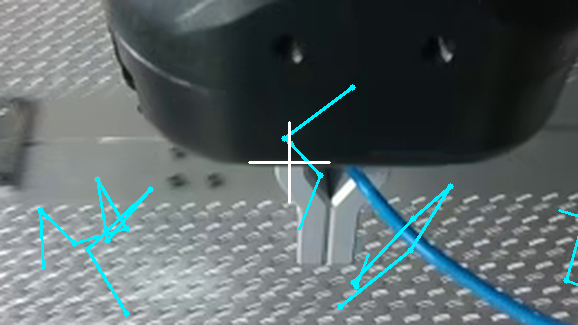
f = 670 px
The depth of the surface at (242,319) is 46.4 centimeters.
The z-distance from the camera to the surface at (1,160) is 54.9 centimeters.
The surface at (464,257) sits 49.1 centimeters from the camera.
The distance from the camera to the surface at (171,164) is 54.9 centimeters.
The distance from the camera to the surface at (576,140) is 55.6 centimeters.
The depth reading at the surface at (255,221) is 51.3 centimeters.
